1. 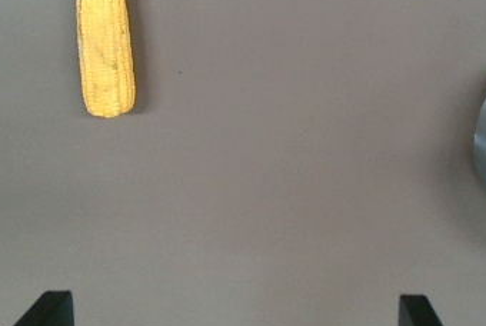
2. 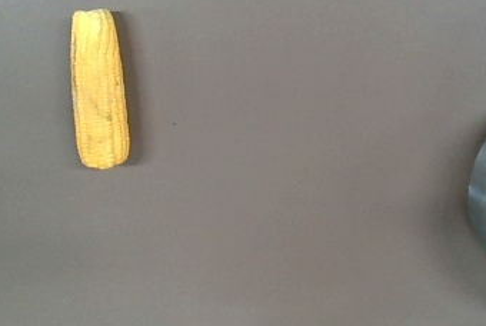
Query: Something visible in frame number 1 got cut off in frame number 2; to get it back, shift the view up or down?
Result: Down.
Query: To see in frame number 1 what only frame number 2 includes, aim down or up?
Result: Up.
